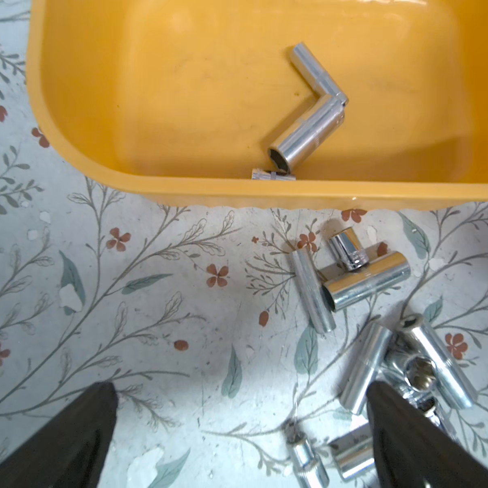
(1) For lining up with the metal socket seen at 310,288, which lateral direction is correct for the gripper? Return JSON.
Solution: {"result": "right"}
(2) Relative to the metal socket seen at 310,288, where is the shallow yellow plastic storage box seen at 481,87 along the camera's left/right, up/down and forward/back axes? (Unit: cm) Positive means right and down and forward. Return JSON.
Solution: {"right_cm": 11.1, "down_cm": -11.7, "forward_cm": 1.3}
